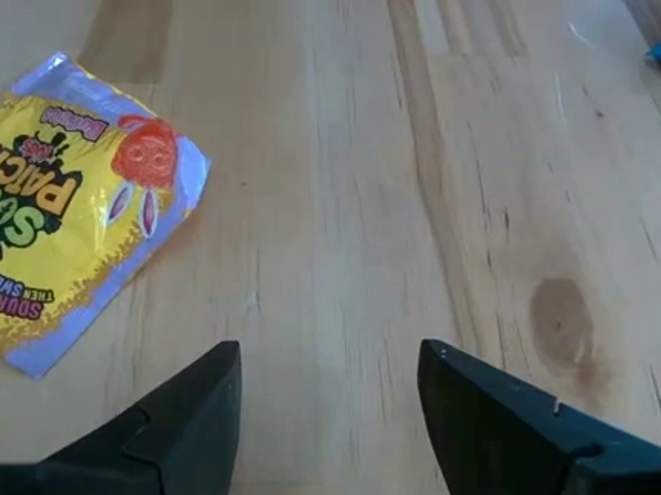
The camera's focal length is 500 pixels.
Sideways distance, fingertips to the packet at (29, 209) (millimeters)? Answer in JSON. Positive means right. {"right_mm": -77}
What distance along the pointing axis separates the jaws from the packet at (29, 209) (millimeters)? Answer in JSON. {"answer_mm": 28}
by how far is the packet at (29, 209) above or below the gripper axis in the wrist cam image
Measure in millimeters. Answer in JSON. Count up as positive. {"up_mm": 27}
